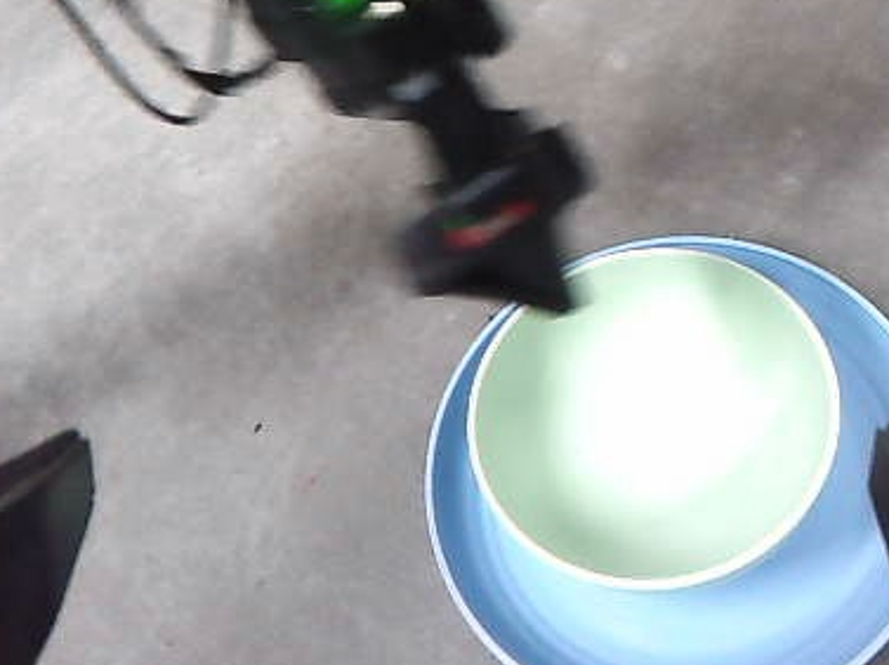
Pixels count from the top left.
The sideways direction that takes the gripper toward the green bowl near 654,428 is right.
In the image, the sideways direction away from the blue plate near 732,652 for the gripper is left.
In this shot, the vertical image direction of the blue plate near 732,652 with respect to the green bowl near 654,428 is down.
